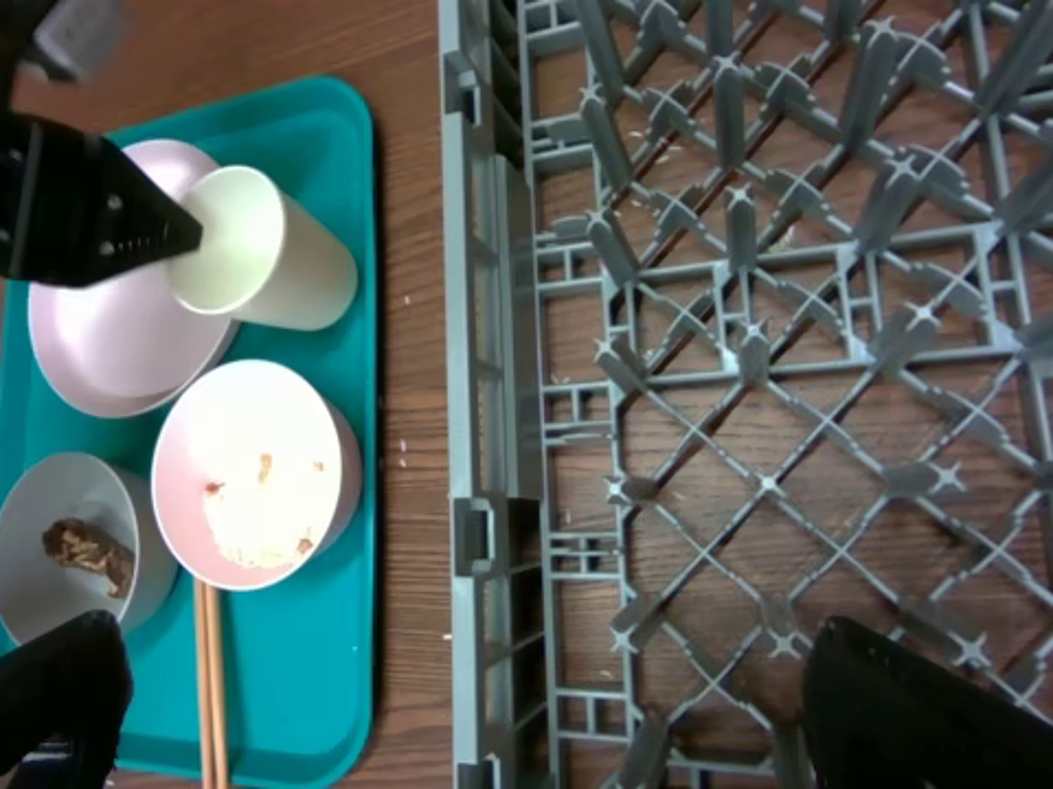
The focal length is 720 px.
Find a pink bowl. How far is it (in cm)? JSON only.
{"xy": [253, 408], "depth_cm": 39.8}
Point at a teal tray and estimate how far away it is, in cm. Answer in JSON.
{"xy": [290, 130], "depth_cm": 45.5}
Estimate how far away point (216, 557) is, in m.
0.409
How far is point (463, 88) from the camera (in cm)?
31.1
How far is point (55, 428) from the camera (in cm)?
49.5
